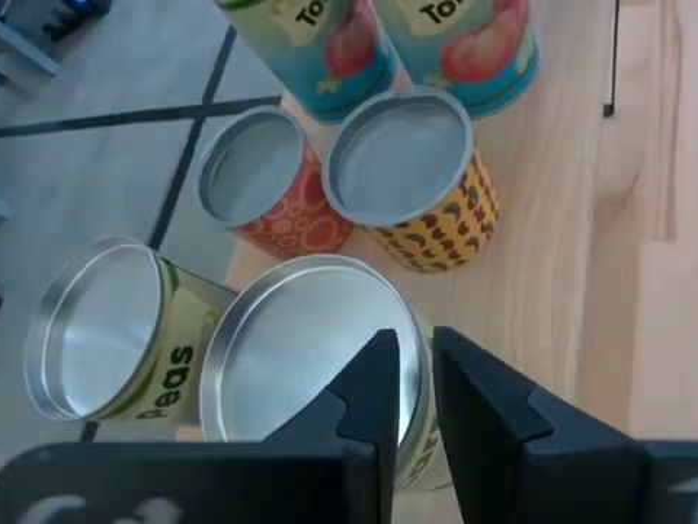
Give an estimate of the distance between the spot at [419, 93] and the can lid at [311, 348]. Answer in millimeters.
119 mm
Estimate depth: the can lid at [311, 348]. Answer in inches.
5.3 in
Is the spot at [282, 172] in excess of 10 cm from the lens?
yes
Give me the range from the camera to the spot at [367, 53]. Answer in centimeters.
25.3 cm
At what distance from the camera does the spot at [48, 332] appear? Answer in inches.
7.3 in
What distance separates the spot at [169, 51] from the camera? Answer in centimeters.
230.5 cm
